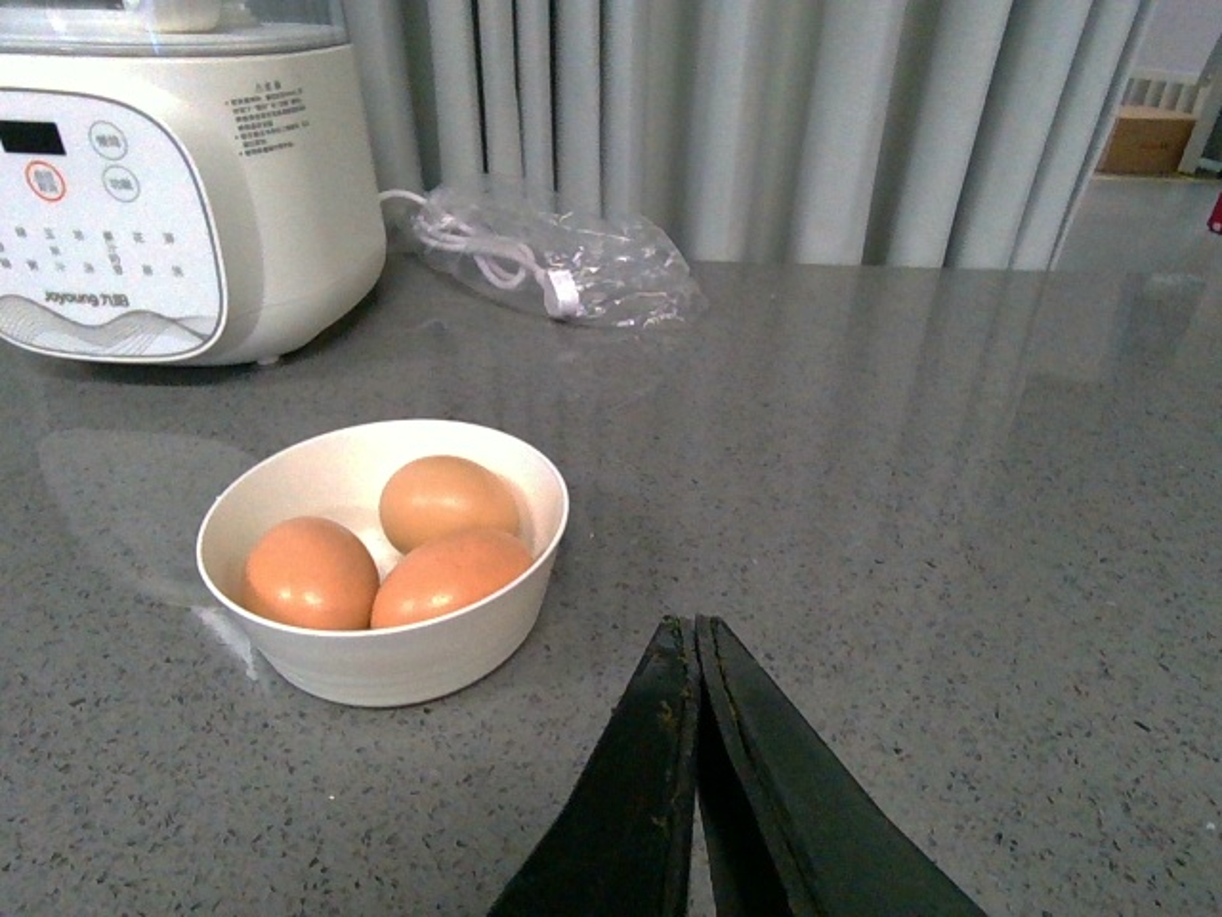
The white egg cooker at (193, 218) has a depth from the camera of 36.2 centimetres.
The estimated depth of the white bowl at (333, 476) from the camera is 29.0 centimetres.
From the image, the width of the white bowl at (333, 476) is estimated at 10.6 centimetres.
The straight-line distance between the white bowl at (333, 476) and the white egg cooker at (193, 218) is 17.1 centimetres.
